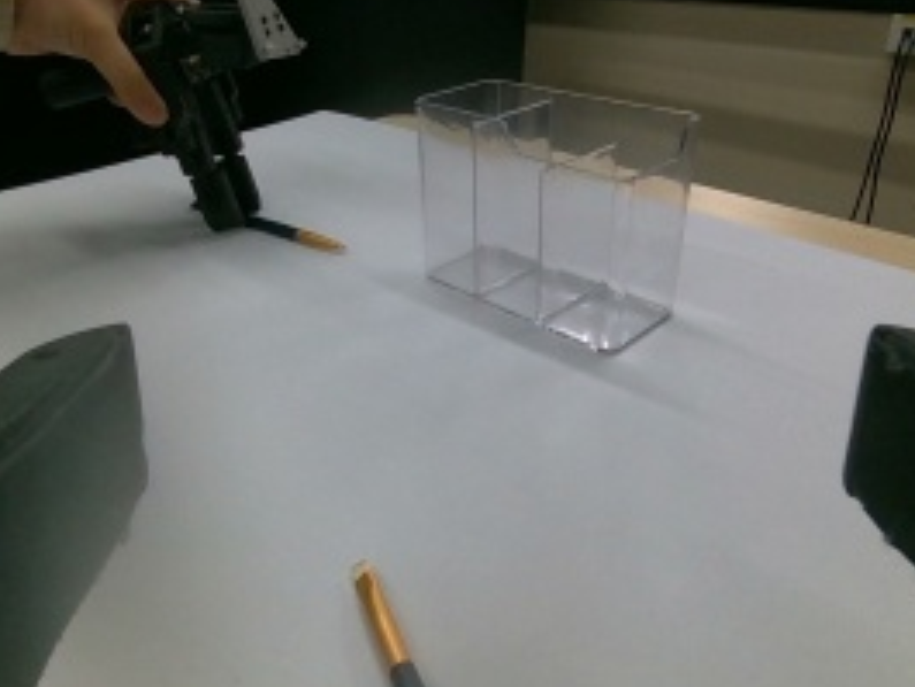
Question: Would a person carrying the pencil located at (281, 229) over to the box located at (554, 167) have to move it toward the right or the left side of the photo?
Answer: Right

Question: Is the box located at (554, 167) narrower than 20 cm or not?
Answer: Yes

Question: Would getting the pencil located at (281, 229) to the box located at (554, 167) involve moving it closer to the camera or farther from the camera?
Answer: Closer

